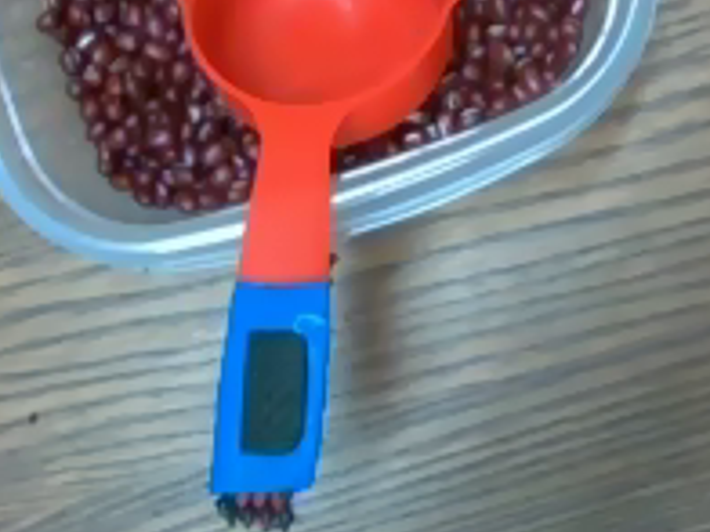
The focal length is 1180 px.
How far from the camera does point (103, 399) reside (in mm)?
345

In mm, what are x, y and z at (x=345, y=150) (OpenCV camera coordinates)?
(-2, -27, 280)

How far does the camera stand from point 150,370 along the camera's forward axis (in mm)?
343

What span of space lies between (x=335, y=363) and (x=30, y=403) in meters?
0.091

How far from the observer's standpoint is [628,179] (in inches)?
12.88

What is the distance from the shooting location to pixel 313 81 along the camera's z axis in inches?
11.55

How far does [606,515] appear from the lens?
0.329 m

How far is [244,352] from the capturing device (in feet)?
0.814

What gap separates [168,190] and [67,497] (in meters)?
0.103

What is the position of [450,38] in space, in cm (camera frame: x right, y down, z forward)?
(2.3, -5.4, 28.3)

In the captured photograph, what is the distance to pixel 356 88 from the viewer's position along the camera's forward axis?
29.0 cm

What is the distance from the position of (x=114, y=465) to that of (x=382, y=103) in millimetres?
144

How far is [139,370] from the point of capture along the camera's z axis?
1.127 feet

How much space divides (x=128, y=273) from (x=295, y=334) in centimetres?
11.0

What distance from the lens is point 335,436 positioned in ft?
1.107

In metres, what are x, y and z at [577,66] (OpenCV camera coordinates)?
(0.049, -0.044, 0.261)

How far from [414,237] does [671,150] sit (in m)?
0.075
